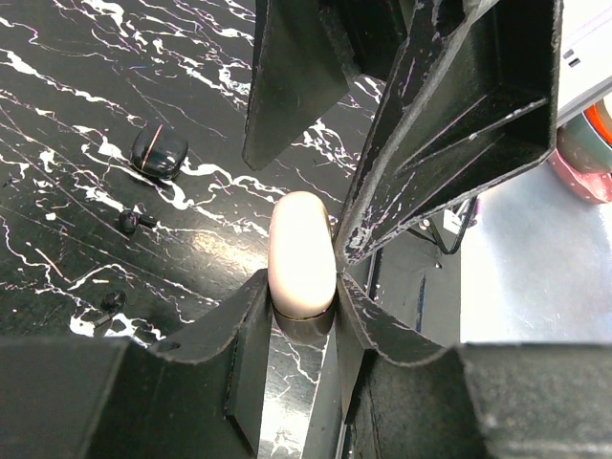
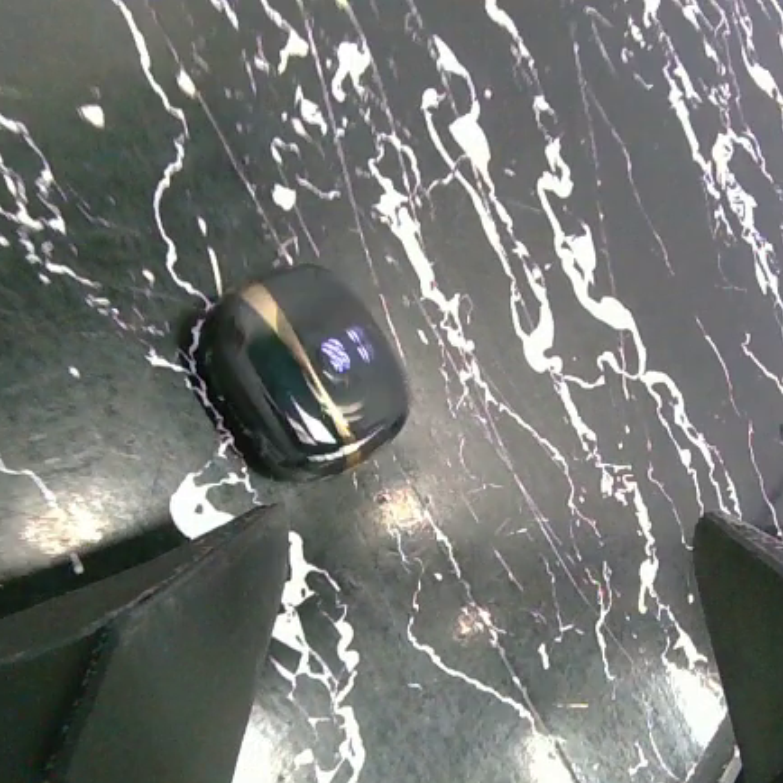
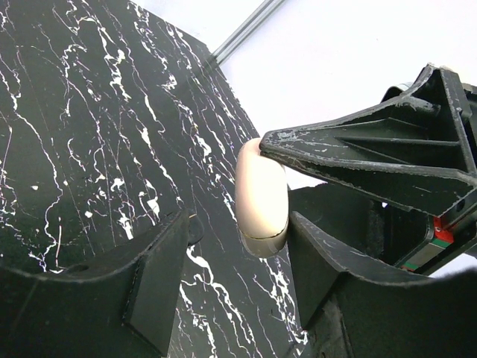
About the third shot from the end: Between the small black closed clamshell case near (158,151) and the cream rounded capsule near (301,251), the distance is 0.260 m.
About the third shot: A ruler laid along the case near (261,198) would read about 0.045 m.
